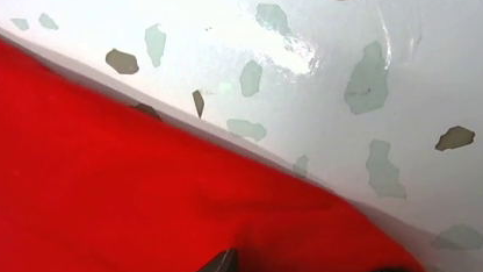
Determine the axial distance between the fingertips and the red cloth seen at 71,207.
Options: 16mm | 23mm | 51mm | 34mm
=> 34mm
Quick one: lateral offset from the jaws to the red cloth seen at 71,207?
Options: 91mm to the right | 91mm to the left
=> 91mm to the left
